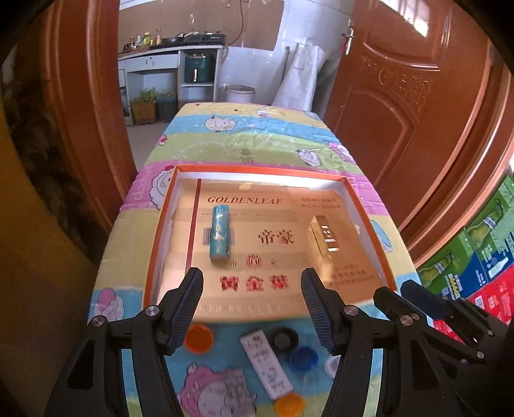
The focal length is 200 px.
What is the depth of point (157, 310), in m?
0.072
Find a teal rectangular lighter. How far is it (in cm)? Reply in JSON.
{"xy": [219, 233], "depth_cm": 24.1}
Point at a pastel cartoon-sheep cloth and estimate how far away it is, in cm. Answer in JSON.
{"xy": [257, 141], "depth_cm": 43.3}
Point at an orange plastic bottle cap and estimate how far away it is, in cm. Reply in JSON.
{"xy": [200, 337], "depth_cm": 16.6}
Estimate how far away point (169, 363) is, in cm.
14.7
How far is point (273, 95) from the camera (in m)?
1.828
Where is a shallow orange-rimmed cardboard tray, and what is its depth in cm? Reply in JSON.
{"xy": [179, 243], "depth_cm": 23.7}
